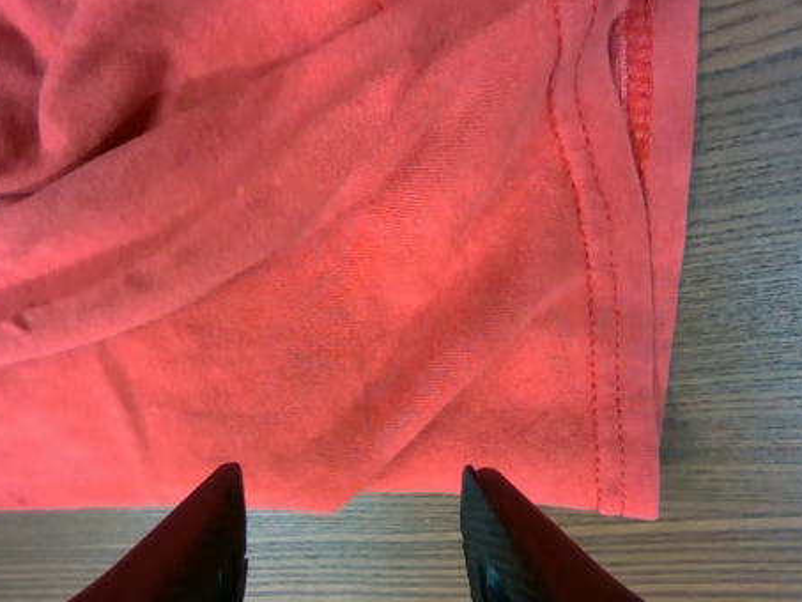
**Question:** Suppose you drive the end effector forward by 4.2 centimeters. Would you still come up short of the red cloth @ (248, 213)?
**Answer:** Yes.

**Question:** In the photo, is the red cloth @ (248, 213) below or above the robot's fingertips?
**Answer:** The red cloth @ (248, 213) appears above the robot's fingertips in the photo.

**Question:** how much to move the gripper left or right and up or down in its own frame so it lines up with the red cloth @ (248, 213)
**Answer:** Move 3.0 centimeters left and 2.6 centimeters up.

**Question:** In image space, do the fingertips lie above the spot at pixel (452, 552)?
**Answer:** Yes.

